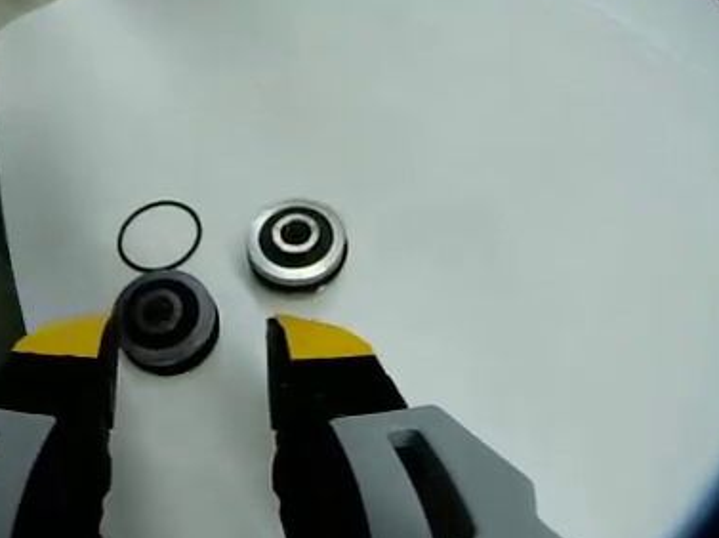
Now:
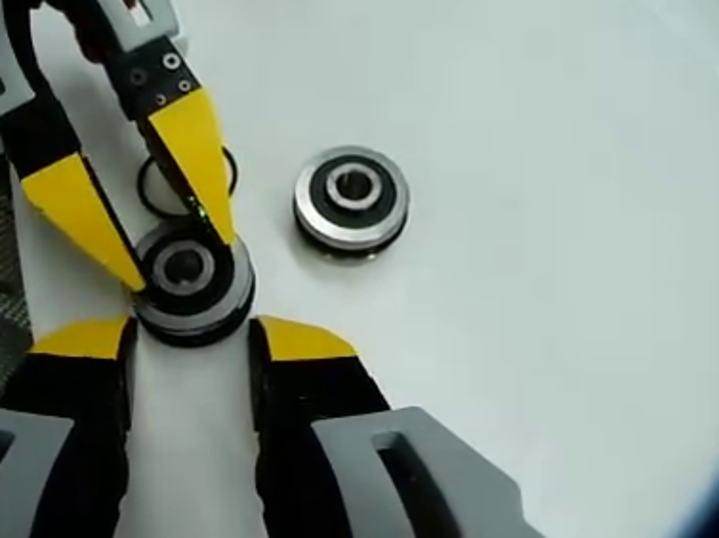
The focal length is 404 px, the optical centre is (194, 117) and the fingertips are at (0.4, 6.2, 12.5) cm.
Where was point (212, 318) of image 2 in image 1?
[182, 351]
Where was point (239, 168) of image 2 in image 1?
[202, 226]
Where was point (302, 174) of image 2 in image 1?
[252, 226]
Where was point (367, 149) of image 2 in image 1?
[308, 200]
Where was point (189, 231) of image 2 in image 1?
[161, 281]
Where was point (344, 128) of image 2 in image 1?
[292, 181]
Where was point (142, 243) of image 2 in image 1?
[122, 291]
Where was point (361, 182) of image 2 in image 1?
[302, 229]
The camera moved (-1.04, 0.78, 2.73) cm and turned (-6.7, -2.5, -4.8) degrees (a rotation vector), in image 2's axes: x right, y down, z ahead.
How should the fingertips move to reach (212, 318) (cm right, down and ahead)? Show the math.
Same point in image 1: (182, 351)
Lens distortion: too large to triangulate
Estimated depth ≈ 11.1 cm
Right of the camera ≈ 0.6 cm
Down from the camera ≈ 6.0 cm
Offset = (right, down, depth) - fingertips = (0.6, 6.0, 11.1) - (0.4, 6.2, 12.5) = (0.2, -0.2, -1.4) cm
Would closing now pinch that exact spot? yes
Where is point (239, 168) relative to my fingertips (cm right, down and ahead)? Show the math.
Same point in image 1: (202, 226)
Lens distortion: small
Corrected for the turn = (202, 226) rotated by (6.7, 2.5, 4.8) degrees = (212, 178)
Disparity in x = 212 - 239 = -27 px
Pixels from centre = 212 - 194 = 18 px
Depth = (focal length * move right - pixels from centre * move ahead) / disparity = (404 * (-1.04) - 18 * 2.73) / (-27) = (-420.16 - 49.14) / (-27) = -469.3 / (-27) = 17.4 cm
Right of the camera = (x - centre x) * depth / focal length = (239 - 194) * 17.4 / 404 = 1.9 cm
Down from the camera = (y - centre y) * depth / focal length = (168 - 117) * 17.4 / 404 = 2.2 cm
Offset = (right, down, depth) - fingertips = (1.9, 2.2, 17.4) - (0.4, 6.2, 12.5) = (1.5, -4.0, 4.9) cm
Would closing now pinch that exact spot? no
